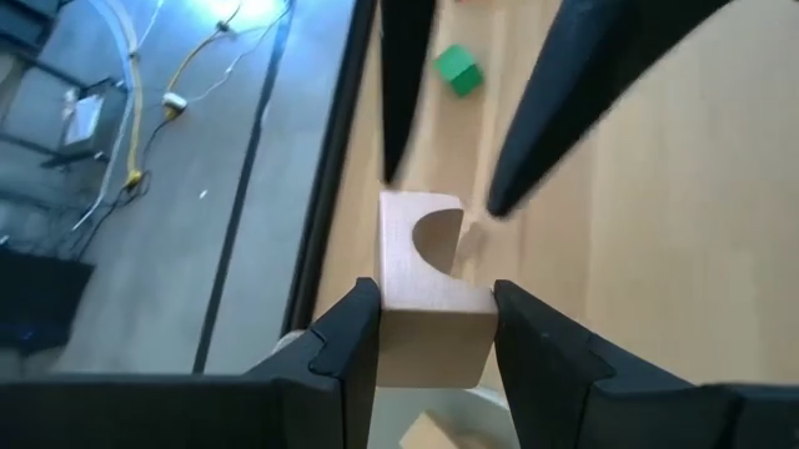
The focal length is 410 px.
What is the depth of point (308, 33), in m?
2.019
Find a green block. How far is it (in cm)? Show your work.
Position in the image: (456, 70)
Edge pixels: (446, 84), (473, 56)
Apparent size = sqrt((473 - 446)^2 + (84 - 56)^2) = 39 px
True size ≈ 3.6 cm
Distance from the camera = focal length * true size / apparent size = 410 * 3.6 / 39 = 37.8 cm
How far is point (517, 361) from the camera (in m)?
0.086
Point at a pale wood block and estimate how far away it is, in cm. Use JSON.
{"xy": [425, 292], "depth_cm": 10.6}
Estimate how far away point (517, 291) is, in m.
0.097
